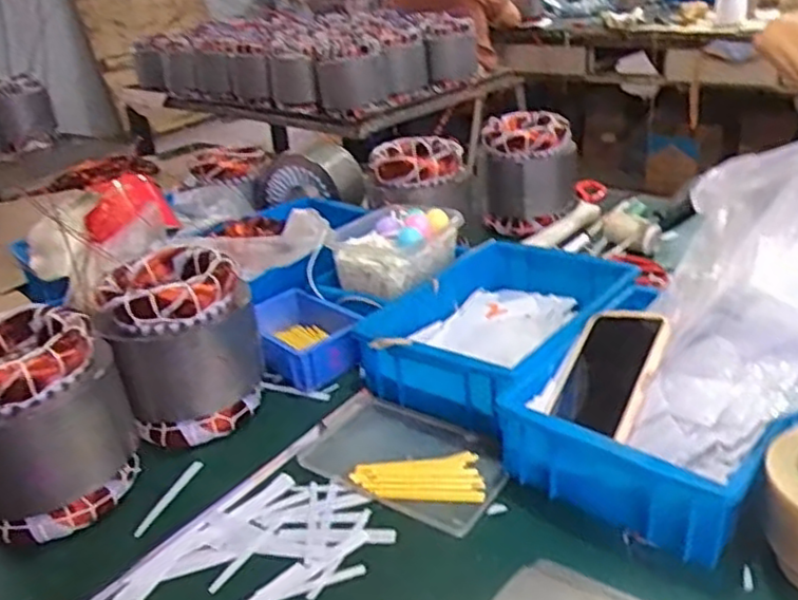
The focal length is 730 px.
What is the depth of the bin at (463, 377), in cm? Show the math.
Opposite edges: (366, 383), (634, 267)
Real size ≈ 31.7 cm
Apparent size = √((634 − 366)² + (383 − 267)²) = 292 px
Depth = focal length × real size / apparent size = 730 × 31.7 / 292 = 79.2 cm
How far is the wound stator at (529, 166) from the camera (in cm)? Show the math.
Opposite edges: (521, 110), (521, 238)
Real size ≈ 20.3 cm
Apparent size = 238 − 110 = 128 px
Depth = focal length × real size / apparent size = 730 × 20.3 / 128 = 115.8 cm
